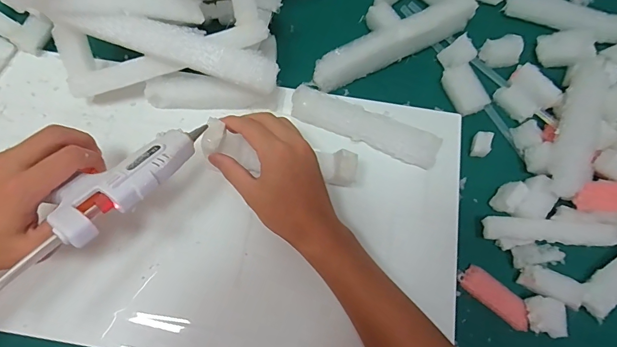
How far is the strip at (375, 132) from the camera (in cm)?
40.5
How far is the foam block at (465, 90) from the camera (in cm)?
41.7
